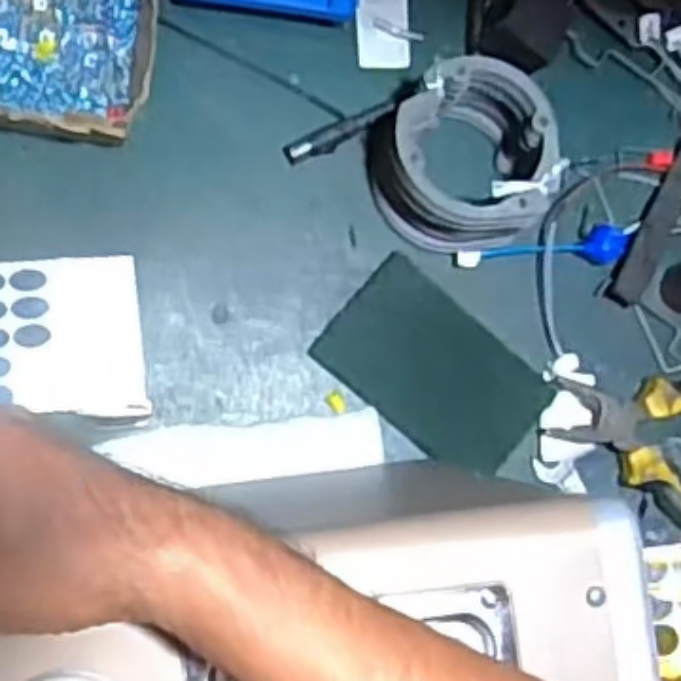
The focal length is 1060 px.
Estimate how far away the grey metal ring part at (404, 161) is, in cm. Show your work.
Opposite edges: (464, 55), (464, 253)
Real size ≈ 12.6 cm
Apparent size = 253 − 55 = 198 px
Depth = focal length × real size / apparent size = 1060 × 12.6 / 198 = 67.5 cm
